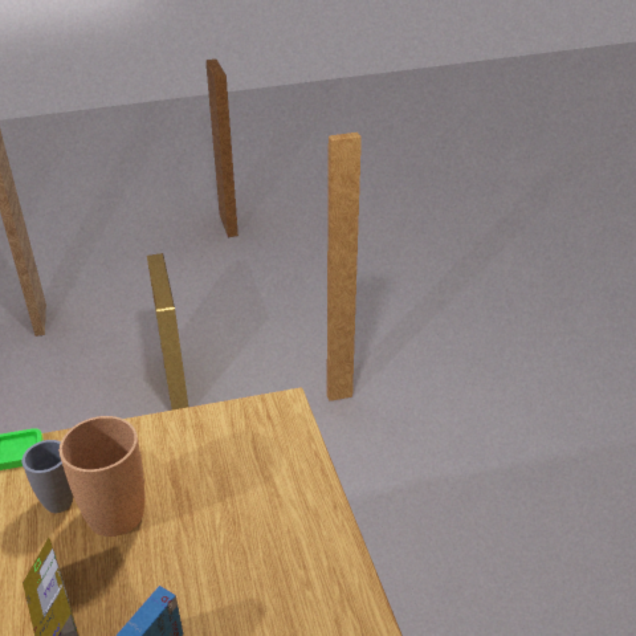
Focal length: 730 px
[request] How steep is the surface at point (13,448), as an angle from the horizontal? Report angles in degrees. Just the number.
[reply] 0
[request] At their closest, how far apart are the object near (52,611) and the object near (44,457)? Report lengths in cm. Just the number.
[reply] 8.2
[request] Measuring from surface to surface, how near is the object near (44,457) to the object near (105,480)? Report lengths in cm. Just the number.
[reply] 0.8
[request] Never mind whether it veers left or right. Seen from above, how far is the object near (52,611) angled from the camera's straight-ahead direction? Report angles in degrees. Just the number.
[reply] 29
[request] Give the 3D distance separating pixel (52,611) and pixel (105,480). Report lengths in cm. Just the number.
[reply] 15.9
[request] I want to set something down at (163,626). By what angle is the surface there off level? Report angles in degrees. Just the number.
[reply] 90
